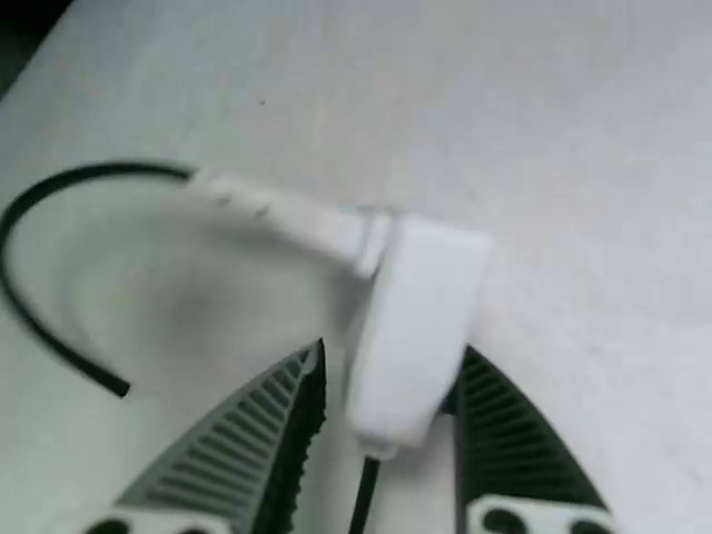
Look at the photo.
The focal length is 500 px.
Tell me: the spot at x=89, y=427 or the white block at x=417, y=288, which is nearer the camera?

white block at x=417, y=288

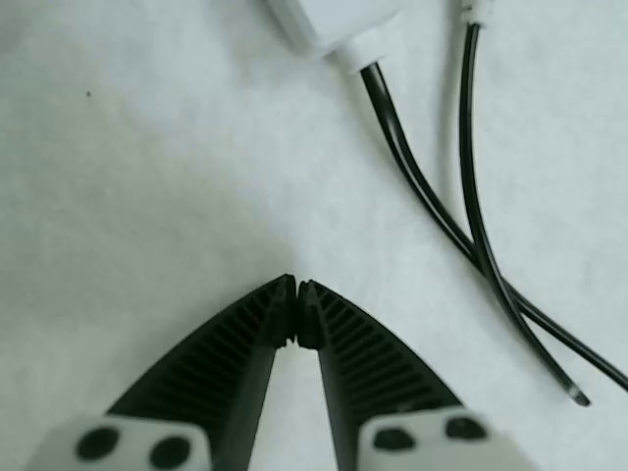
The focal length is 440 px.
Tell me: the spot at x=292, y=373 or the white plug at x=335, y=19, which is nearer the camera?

white plug at x=335, y=19

